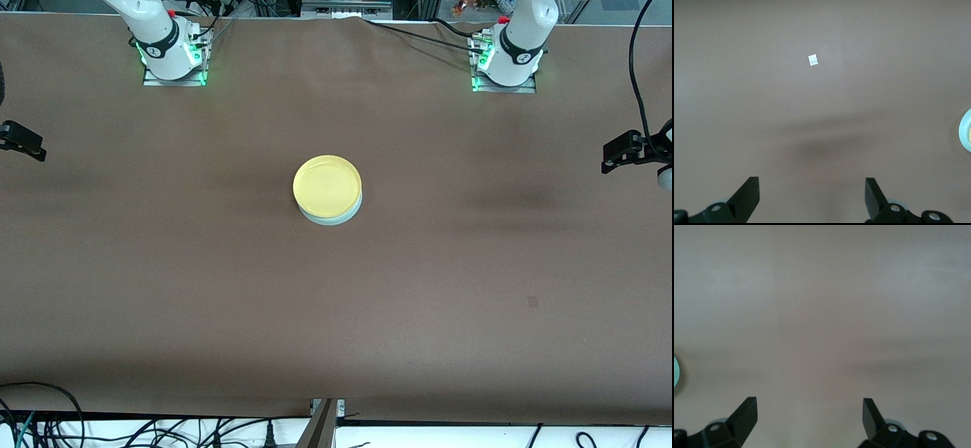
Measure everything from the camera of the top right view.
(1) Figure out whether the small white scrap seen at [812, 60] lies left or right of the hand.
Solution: Pretty sure it's left.
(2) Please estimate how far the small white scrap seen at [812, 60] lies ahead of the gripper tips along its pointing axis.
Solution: Roughly 40.2 cm.
